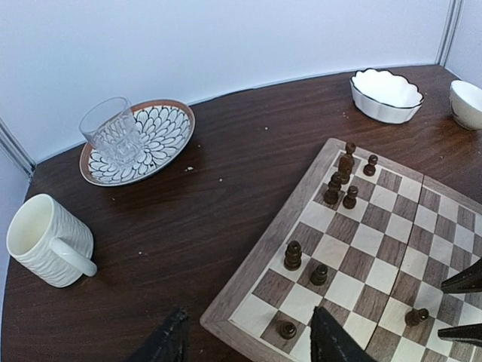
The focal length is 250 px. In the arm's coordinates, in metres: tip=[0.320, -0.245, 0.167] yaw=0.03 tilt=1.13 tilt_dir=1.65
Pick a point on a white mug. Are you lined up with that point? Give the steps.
White mug: at (49, 240)
Where the gripper would land, going straight down: (263, 346)
Gap right in the image ≈ -0.231 m
Gap up in the image ≈ 0.075 m
Image right, in the arm's axes = (cos(yaw), sin(yaw)) = (cos(0.03), sin(0.03)) = (1.000, 0.030)
Image up, in the arm's axes = (-sin(yaw), cos(yaw)) = (-0.030, 1.000)
Move = gap right · image right + gap up · image up = -0.231 · (1.000, 0.030) + 0.075 · (-0.030, 1.000) = (-0.233, 0.068) m
New position = tip + move = (0.320, -0.245) + (-0.233, 0.068) = (0.087, -0.177) m
Distance to move = √((-0.233)² + 0.068²) = 0.243 m
Lined up (within 0.02 m)? 0.243 ≥ 0.02, so no
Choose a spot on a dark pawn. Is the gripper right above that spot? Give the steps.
Dark pawn: at (286, 329)
Where the gripper would land, going straight down: (263, 346)
Gap right in the image ≈ 0.020 m
Gap up in the image ≈ 0.014 m
Image right, in the arm's axes = (cos(yaw), sin(yaw)) = (cos(0.03), sin(0.03)) = (1.000, 0.030)
Image up, in the arm's axes = (-sin(yaw), cos(yaw)) = (-0.030, 1.000)
Move = gap right · image right + gap up · image up = 0.020 · (1.000, 0.030) + 0.014 · (-0.030, 1.000) = (0.020, 0.015) m
New position = tip + move = (0.320, -0.245) + (0.020, 0.015) = (0.340, -0.230) m
Distance to move = √(0.020² + 0.015²) = 0.025 m
Lined up (within 0.02 m)? 0.025 ≥ 0.02, so no
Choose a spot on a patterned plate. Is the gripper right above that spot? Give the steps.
Patterned plate: at (166, 128)
Where the gripper would land, going straight down: (263, 346)
Gap right in the image ≈ -0.160 m
Gap up in the image ≈ 0.329 m
Image right, in the arm's axes = (cos(yaw), sin(yaw)) = (cos(0.03), sin(0.03)) = (1.000, 0.030)
Image up, in the arm's axes = (-sin(yaw), cos(yaw)) = (-0.030, 1.000)
Move = gap right · image right + gap up · image up = -0.160 · (1.000, 0.030) + 0.329 · (-0.030, 1.000) = (-0.170, 0.324) m
New position = tip + move = (0.320, -0.245) + (-0.170, 0.324) = (0.150, 0.079) m
Distance to move = √((-0.170)² + 0.324²) = 0.366 m
Lined up (within 0.02 m)? 0.366 ≥ 0.02, so no
